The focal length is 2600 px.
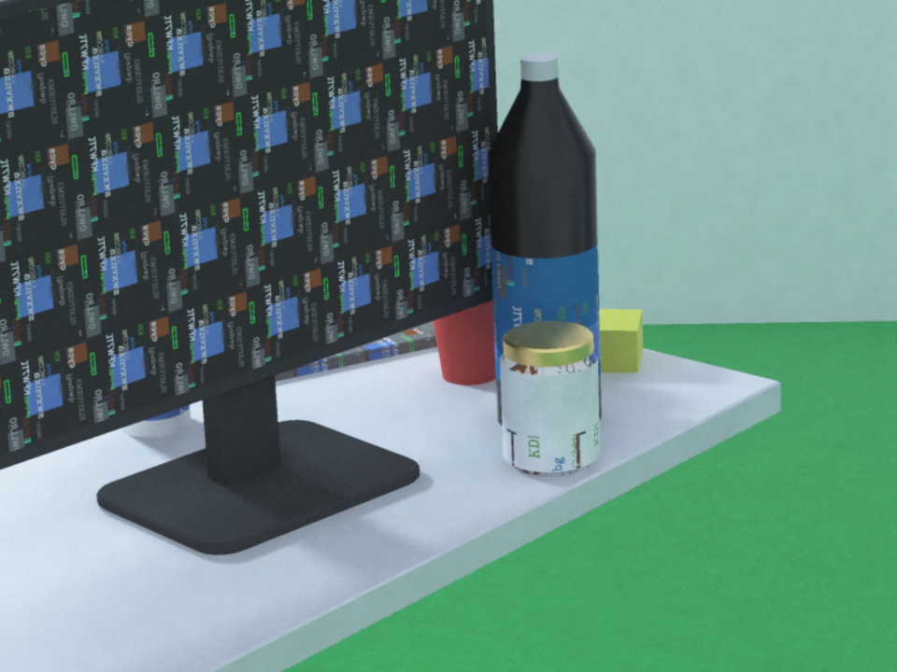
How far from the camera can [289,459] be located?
2.105 meters

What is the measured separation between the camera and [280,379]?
230.8 cm

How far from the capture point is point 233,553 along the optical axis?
6.424ft

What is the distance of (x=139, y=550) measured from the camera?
1.972 metres

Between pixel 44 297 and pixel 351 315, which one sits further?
pixel 351 315

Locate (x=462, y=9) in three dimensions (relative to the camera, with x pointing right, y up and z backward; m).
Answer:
(0.012, 0.264, -2.106)

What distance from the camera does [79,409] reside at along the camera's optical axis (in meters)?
1.927

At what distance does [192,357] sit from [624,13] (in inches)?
120.08

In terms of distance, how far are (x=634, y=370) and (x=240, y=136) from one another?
48.4cm

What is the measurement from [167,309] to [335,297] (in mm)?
169

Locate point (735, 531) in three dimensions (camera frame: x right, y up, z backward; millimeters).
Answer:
(461, -314, -4179)

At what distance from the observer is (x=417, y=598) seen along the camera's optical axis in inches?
76.13

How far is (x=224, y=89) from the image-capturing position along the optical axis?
1954 mm

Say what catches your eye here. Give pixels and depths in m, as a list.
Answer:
- jar (549, 398): 2.048 m

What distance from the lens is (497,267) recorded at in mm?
2133

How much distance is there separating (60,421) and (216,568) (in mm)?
159

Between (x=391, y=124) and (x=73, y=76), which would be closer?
(x=73, y=76)

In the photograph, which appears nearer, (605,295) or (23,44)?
(23,44)
